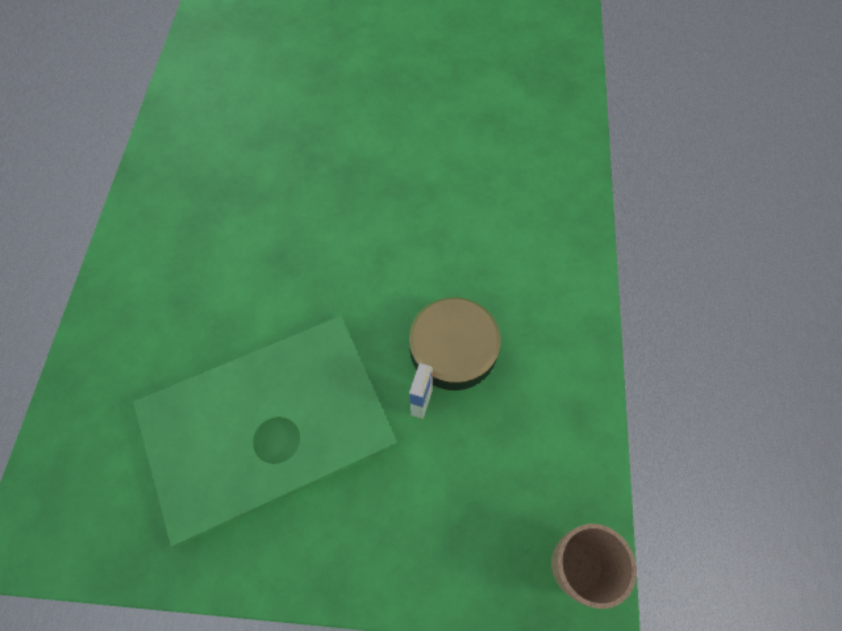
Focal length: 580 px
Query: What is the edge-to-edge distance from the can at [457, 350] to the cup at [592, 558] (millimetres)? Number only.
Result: 148
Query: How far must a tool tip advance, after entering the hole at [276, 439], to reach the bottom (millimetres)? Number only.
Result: 11
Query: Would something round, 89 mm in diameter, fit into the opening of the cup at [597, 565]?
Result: no
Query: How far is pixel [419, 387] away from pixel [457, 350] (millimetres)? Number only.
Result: 69
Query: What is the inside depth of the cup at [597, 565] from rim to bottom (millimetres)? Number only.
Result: 58
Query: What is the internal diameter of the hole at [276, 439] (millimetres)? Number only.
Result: 42
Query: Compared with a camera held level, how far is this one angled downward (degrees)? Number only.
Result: 66
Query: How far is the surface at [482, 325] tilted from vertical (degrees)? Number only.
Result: 90
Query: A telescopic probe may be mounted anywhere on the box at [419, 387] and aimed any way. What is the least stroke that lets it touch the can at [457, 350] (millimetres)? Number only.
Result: 5
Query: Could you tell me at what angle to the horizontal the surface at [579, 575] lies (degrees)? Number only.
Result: 0
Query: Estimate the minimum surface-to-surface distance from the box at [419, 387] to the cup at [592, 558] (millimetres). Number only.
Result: 151
